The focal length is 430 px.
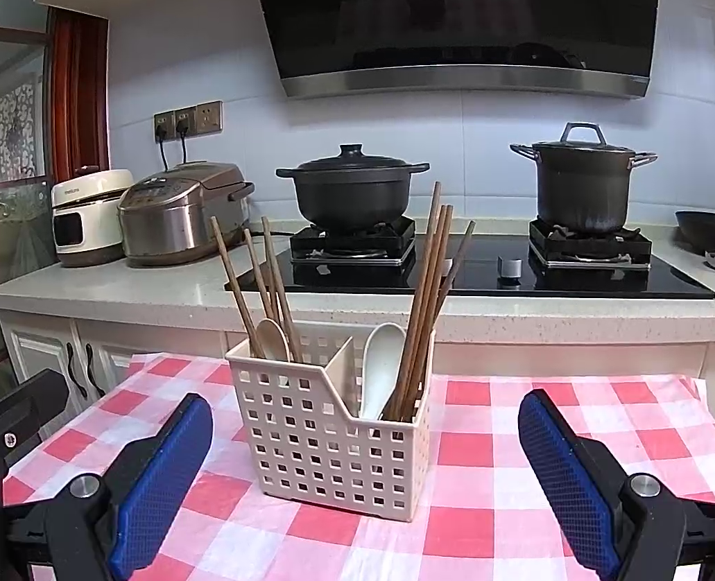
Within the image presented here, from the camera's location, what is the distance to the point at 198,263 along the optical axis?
2.910 feet

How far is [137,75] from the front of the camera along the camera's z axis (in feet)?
3.79

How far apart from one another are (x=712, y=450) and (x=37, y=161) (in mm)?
1827

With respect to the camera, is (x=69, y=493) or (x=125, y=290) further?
(x=125, y=290)

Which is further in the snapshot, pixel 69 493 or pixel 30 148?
pixel 30 148

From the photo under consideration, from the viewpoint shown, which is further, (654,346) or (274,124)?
(274,124)

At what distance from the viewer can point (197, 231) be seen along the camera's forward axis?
34.95 inches

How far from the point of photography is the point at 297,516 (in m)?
0.33

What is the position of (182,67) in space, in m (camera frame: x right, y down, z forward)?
(-0.544, -0.684, 1.115)

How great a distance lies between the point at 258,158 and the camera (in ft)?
3.77

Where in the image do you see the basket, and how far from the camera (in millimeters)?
(336, 437), 308 millimeters

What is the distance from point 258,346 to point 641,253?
66.4 cm

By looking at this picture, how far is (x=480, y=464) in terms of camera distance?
384 millimetres

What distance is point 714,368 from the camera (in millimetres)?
470

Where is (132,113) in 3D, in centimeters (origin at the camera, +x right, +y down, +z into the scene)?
(-75.2, -58.7, 120.2)

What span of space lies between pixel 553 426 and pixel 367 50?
3.163 ft

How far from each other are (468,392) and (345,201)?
404 millimetres

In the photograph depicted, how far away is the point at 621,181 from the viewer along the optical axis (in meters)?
0.64
